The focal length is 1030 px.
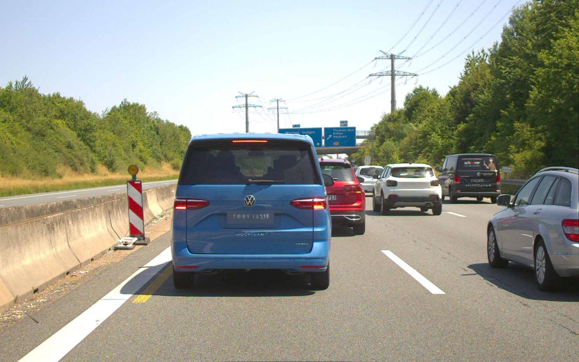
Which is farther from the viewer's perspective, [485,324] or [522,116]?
[522,116]

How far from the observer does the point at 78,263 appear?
14284mm

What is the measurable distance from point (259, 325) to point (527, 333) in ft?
8.07

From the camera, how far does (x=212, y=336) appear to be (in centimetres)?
913

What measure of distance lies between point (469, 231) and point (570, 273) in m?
11.1

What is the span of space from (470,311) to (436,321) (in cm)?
67

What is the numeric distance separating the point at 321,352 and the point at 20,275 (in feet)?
14.6

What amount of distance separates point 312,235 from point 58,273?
344 centimetres

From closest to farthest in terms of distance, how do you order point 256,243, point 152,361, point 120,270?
1. point 152,361
2. point 256,243
3. point 120,270

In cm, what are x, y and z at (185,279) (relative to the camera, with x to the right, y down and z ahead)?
(-119, 119, 1214)

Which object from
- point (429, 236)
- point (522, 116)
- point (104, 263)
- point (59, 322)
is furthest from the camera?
point (522, 116)

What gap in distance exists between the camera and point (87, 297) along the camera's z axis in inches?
463

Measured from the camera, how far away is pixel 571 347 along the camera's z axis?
8725 mm

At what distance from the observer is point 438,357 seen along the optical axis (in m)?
8.08

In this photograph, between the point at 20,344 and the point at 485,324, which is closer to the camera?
the point at 20,344

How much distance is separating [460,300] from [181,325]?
337 cm

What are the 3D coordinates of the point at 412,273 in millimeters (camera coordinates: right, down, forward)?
(1710, 1308, 14209)

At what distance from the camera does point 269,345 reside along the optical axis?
28.3 ft

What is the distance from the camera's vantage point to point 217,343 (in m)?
8.70

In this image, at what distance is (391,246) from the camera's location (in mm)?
18655

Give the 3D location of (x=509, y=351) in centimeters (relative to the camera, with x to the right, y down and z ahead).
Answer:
(180, 140, 837)

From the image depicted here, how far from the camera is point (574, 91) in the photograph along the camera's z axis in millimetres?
52373
